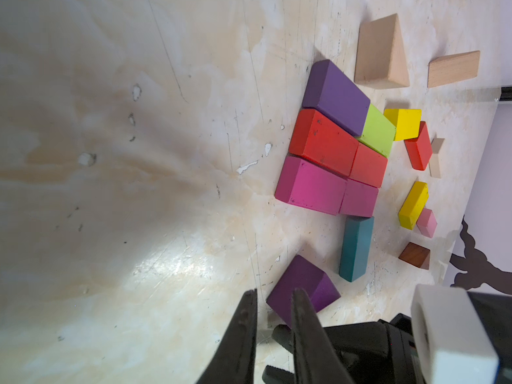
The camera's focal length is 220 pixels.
* **the teal block at (x=357, y=245) depth:** 8.4 inches.
* **the teal block at (x=357, y=245) measured length:** 2.5 inches.
